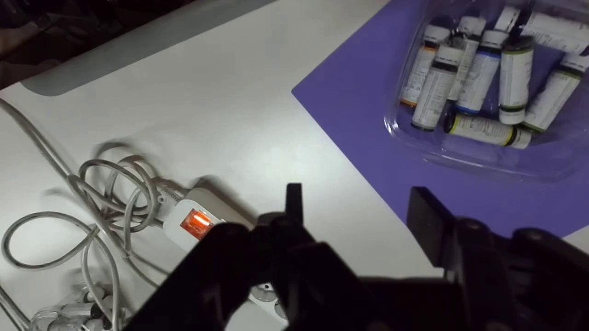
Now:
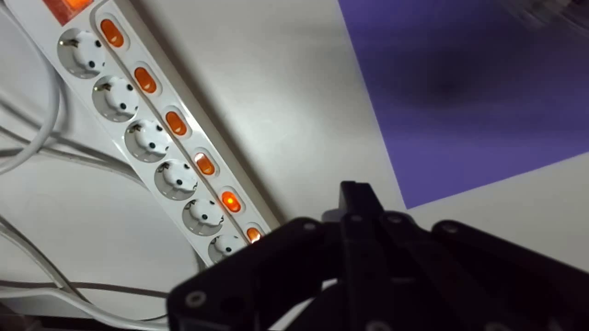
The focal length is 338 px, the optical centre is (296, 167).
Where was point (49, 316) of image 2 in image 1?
out of view
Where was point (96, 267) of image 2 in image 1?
out of view
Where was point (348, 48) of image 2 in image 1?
[374, 194]
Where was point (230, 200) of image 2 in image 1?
hidden
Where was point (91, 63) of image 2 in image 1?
hidden
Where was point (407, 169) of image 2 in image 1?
hidden
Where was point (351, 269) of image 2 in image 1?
on the gripper
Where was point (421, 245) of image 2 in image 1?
on the gripper
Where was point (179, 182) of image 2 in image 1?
hidden
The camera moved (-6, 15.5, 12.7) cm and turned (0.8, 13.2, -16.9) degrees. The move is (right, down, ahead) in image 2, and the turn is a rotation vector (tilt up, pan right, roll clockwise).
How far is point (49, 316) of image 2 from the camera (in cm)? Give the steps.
Match in image 1: out of view, so can't triangulate
Estimated depth ≈ 41.5 cm
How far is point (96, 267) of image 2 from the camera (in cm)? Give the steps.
Match in image 1: out of view, so can't triangulate
Estimated depth ≈ 38.5 cm
